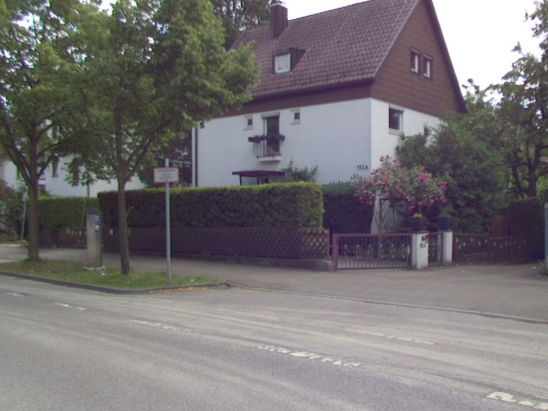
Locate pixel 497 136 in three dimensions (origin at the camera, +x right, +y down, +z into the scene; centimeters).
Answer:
(999, -300, 2525)

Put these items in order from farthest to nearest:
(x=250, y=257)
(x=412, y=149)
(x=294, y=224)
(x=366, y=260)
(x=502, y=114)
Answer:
(x=502, y=114), (x=412, y=149), (x=366, y=260), (x=250, y=257), (x=294, y=224)

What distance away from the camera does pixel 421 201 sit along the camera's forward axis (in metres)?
18.4

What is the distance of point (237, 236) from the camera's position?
18.0 meters

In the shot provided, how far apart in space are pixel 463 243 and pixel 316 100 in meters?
8.24

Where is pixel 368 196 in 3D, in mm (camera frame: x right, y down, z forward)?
(3111, -287, 18909)

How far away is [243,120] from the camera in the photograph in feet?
86.0

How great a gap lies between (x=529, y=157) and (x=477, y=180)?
9500mm

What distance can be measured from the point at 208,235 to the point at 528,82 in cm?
1591

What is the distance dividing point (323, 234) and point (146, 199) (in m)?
8.61

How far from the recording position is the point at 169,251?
71.0 feet

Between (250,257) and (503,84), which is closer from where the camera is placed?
(250,257)

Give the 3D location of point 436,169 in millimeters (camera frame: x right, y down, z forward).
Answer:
(5733, -1225, 20147)

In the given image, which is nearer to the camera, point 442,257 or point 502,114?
point 442,257

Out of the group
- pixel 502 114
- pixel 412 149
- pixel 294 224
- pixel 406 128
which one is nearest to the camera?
pixel 294 224

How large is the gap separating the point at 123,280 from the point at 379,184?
854cm

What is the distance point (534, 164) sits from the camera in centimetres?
2860

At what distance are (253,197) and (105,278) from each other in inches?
185

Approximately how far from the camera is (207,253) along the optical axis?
19.1 metres

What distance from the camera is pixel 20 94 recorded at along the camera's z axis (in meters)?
17.8

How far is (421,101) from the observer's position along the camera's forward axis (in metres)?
24.5

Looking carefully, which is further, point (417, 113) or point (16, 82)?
point (417, 113)

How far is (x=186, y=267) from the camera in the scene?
17.5m
